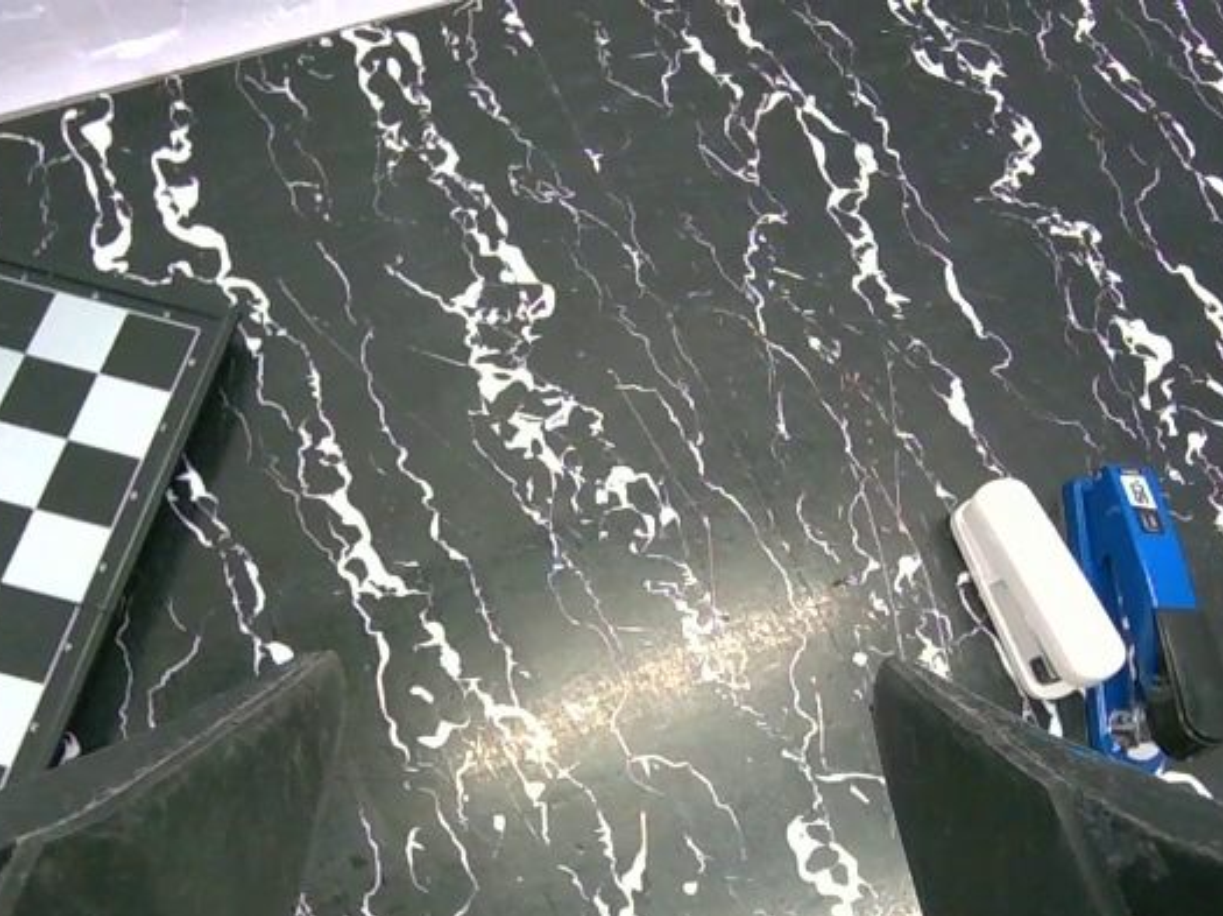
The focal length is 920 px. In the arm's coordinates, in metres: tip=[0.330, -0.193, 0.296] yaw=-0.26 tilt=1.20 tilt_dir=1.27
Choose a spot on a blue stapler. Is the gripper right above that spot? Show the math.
Blue stapler: pixel (1172, 688)
Spot straight below the gripper: (541, 801)
Gap right in the picture ~ 0.273 m
Gap up in the picture ~ 0.047 m
Picture right, in the arm's axes = (cos(yaw), sin(yaw)) = (cos(-0.26), sin(-0.26)) = (0.966, -0.257)
Picture up, in the arm's axes = (-sin(yaw), cos(yaw)) = (0.257, 0.966)
Move = gap right * picture right + gap up * picture up = 0.273 * (0.966, -0.257) + 0.047 * (0.257, 0.966) = (0.276, -0.025) m
New position = tip + move = (0.330, -0.193) + (0.276, -0.025) = (0.606, -0.218) m
Length of the move = sqrt(0.276**2 + (-0.025)**2) = 0.277 m
Lined up (within 0.02 m)? 0.277 >= 0.02, so no
